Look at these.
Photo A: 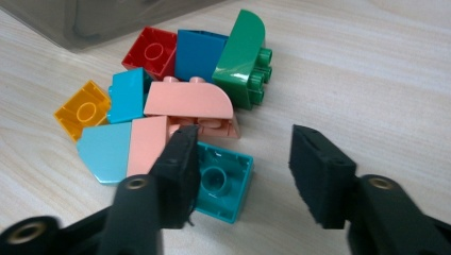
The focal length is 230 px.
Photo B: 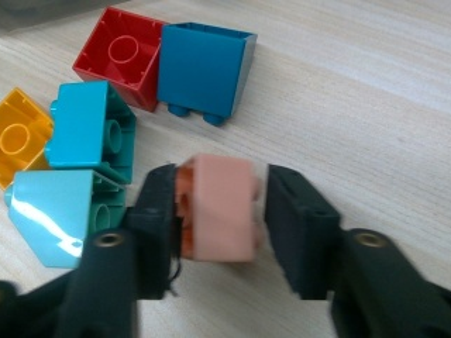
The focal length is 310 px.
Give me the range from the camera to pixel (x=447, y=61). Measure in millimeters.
About 137 mm.
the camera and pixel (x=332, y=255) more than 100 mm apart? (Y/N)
N
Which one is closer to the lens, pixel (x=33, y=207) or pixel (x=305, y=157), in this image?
Pixel (x=33, y=207), by the look of it.
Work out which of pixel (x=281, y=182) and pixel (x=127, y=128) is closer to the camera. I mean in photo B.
Looks like pixel (x=281, y=182).
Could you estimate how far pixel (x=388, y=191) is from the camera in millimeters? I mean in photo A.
The camera is 62 mm from pixel (x=388, y=191).
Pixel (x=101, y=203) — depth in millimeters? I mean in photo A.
Looks like 142 mm.
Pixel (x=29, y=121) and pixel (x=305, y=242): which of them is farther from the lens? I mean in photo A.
Pixel (x=29, y=121).
